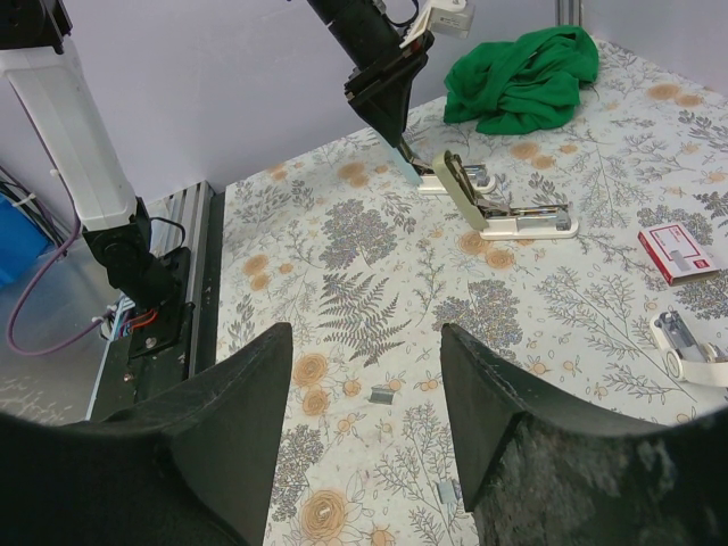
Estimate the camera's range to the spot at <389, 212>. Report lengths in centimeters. Looks like 61.0 centimeters.
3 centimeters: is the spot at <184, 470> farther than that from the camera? yes
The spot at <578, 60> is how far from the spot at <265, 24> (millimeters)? Looks like 481 millimeters.
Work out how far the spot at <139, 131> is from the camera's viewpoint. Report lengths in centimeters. Somewhere near 77.8 centimeters.
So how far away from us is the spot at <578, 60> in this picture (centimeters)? I'd estimate 63.6 centimeters.
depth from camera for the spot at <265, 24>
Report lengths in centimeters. About 70.5 centimeters.
